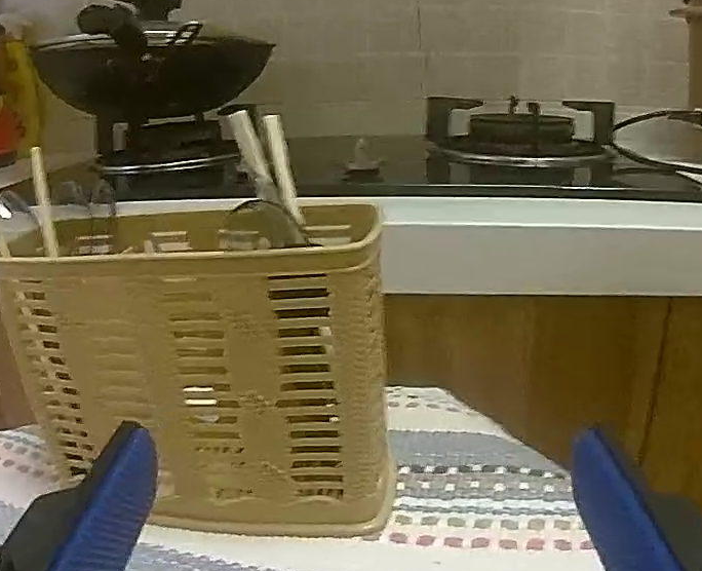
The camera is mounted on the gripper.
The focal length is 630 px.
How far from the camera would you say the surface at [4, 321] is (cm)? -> 27.9
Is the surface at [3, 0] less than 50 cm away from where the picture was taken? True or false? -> false
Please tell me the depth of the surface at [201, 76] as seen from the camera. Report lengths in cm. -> 66.2
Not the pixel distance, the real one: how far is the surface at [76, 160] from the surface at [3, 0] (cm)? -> 42.6
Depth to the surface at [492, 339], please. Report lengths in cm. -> 45.5
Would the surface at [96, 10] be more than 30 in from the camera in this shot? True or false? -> false
